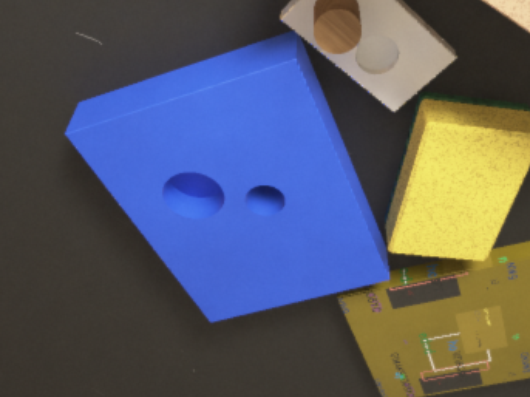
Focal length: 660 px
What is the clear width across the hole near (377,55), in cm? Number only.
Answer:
2.1
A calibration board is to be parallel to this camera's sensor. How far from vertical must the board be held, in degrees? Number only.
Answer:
49
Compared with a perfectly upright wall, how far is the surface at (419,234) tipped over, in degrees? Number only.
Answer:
90
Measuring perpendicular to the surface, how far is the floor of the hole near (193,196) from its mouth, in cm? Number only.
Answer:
1.8
